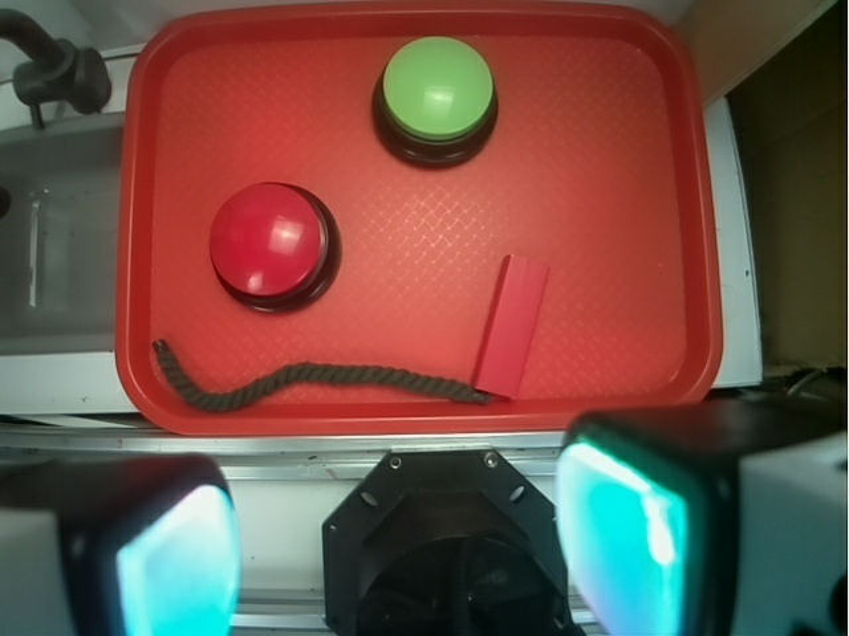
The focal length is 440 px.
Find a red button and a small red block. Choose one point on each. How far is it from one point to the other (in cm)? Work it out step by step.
Red button: at (269, 241), depth ≈ 26.8 cm
Small red block: at (512, 325), depth ≈ 29.2 cm
Offset in the image plane ≈ 16.3 cm
Depth offset = 29.2 − 26.8 = 2.4 cm
Total distance = √(offset in the image plane² + depth offset²) = √(16.3² + 2.4²) = 16.5 cm
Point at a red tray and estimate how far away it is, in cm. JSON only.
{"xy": [610, 172], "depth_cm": 31.1}
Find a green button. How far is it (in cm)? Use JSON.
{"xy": [437, 89], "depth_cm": 27.9}
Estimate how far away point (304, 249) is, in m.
0.270
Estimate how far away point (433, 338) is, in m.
0.299
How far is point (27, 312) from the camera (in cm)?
31.3
